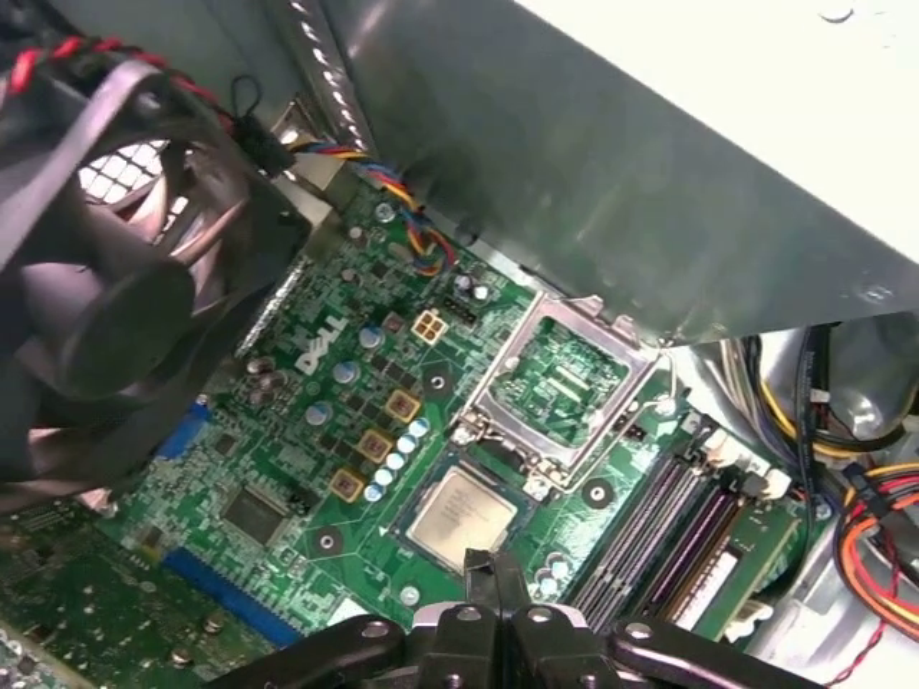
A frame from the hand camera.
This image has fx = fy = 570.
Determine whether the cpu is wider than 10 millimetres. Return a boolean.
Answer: True
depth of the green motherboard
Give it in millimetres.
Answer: It's roughly 222 millimetres from the lens.
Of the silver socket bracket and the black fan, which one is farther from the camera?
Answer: The silver socket bracket is further away.
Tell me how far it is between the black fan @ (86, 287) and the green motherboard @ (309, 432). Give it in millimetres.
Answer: ~121 millimetres
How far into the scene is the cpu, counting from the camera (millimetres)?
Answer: 215 millimetres, roughly.
